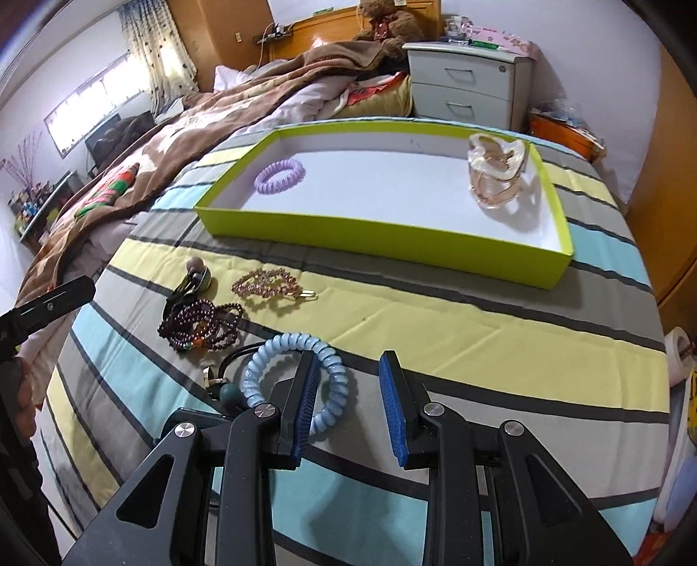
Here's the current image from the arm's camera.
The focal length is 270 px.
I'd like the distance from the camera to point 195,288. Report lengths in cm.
That's 17.8 cm.
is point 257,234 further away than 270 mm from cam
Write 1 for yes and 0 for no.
0
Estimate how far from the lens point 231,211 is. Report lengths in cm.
The depth is 17.7 cm.
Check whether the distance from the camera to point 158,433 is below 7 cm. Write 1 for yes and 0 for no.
0
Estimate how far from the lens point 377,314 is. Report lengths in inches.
Somewhere near 5.8 in.
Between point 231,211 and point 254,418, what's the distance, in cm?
15.3 cm or so.
